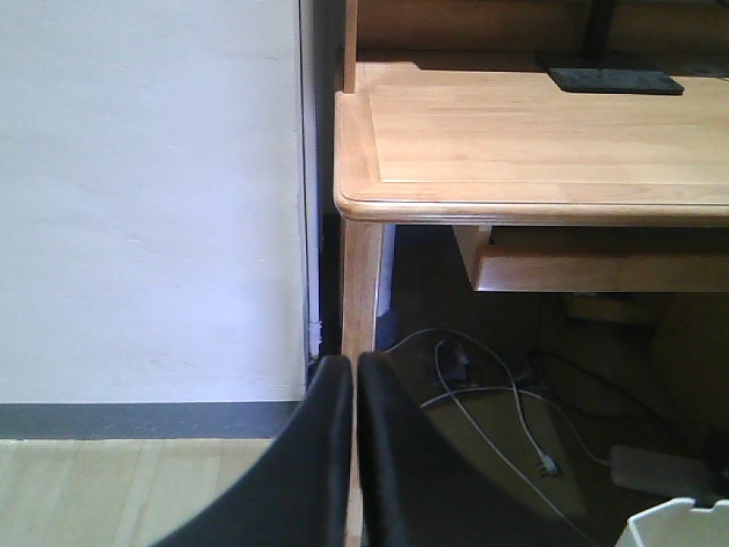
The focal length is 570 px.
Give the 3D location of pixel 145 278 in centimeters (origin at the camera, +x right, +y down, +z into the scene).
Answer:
(-35.9, 0.8, 93.7)

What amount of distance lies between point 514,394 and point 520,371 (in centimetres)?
7.8

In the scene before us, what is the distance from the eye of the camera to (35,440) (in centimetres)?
114.4

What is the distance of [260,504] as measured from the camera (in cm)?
6.8

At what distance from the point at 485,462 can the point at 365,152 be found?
2.670ft

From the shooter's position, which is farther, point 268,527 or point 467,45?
point 467,45

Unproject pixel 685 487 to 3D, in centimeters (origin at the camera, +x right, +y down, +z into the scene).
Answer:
(61.6, 41.0, 114.0)

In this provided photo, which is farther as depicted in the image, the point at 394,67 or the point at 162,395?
the point at 162,395

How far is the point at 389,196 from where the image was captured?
21.48 inches

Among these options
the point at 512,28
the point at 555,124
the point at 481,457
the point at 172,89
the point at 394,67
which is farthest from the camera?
the point at 481,457

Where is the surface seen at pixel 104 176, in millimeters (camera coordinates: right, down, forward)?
(-376, -141, 825)

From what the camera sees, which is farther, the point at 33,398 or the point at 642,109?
the point at 33,398

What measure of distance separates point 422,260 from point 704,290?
1154 millimetres

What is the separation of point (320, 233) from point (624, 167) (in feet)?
1.776

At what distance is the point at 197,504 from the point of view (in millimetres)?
1056

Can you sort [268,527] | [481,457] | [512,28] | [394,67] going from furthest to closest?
[481,457]
[512,28]
[394,67]
[268,527]

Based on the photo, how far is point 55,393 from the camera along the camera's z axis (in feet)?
3.559

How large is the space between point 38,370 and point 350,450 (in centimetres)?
114.0

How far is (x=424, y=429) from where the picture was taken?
8.8 centimetres

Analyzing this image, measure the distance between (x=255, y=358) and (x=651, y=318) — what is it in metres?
1.039

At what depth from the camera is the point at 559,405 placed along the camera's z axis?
1.320m

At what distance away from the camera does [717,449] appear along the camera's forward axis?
3.873 feet

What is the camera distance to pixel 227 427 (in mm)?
1158
